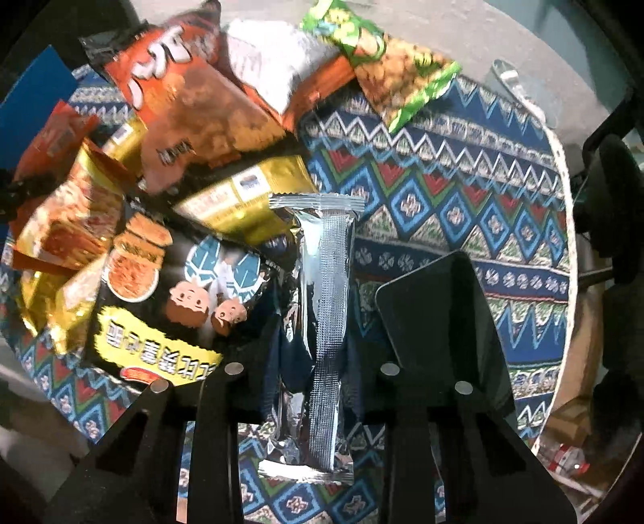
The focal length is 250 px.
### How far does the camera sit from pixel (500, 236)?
14.8 centimeters

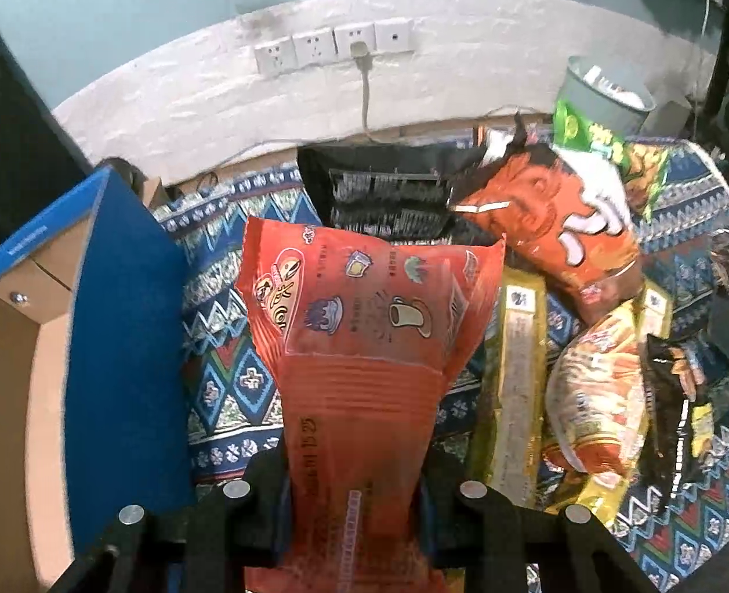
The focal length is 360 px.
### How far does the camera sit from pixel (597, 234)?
17.9 centimeters

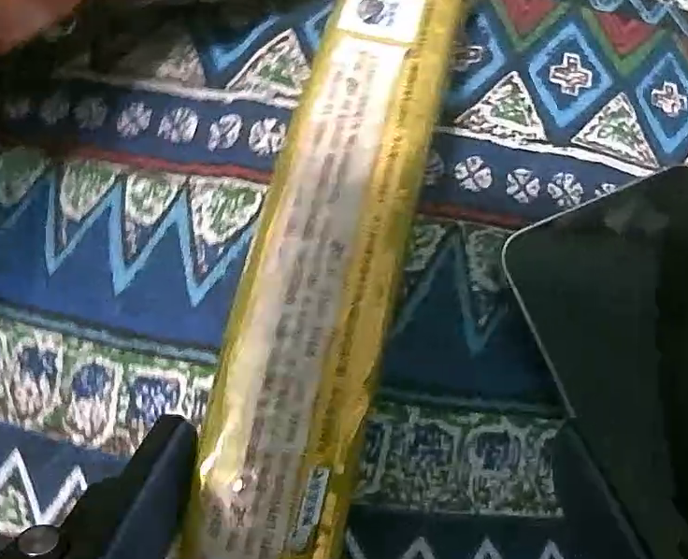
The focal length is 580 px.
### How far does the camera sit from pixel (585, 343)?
14.8 centimeters

